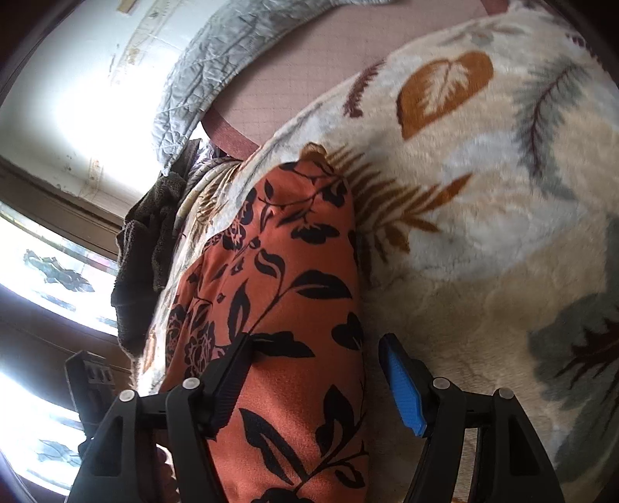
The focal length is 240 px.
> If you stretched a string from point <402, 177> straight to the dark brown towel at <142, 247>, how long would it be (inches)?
25.6 in
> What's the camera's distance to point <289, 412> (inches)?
3.7 in
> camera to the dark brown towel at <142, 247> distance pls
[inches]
20.8 in
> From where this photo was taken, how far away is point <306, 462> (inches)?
3.3 in
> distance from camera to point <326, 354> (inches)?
4.2 in
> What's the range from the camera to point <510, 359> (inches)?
3.2 in
